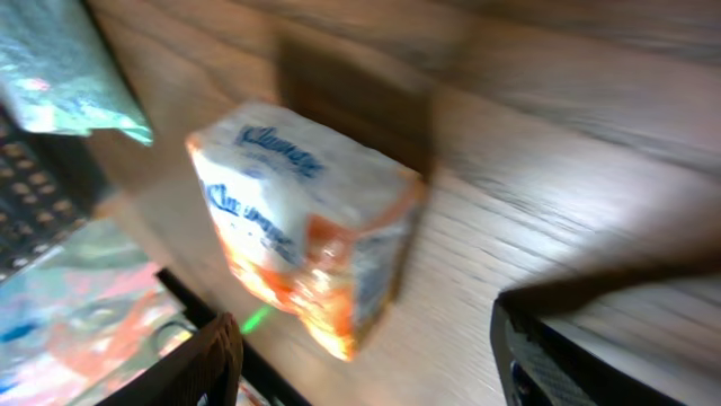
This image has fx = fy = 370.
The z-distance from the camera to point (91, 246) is 0.862 meters.
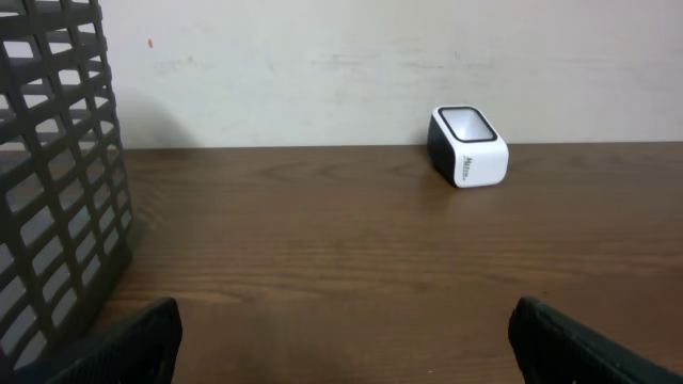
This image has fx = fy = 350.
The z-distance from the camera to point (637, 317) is 0.315 meters.
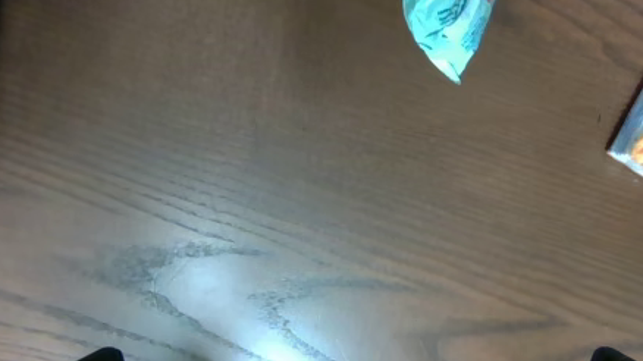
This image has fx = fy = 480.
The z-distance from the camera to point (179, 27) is 0.291 meters.
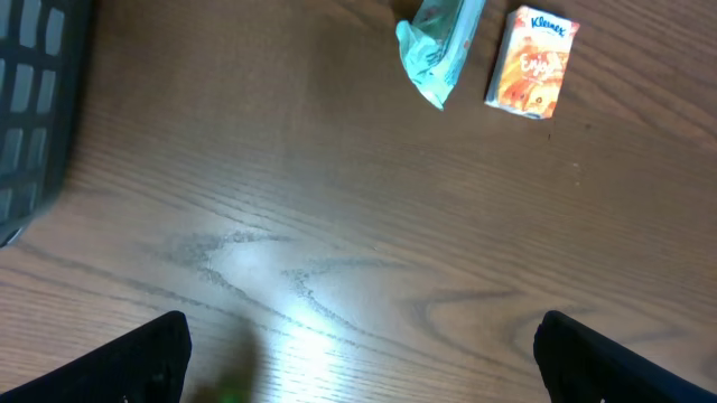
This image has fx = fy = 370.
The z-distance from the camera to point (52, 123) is 0.243 meters.
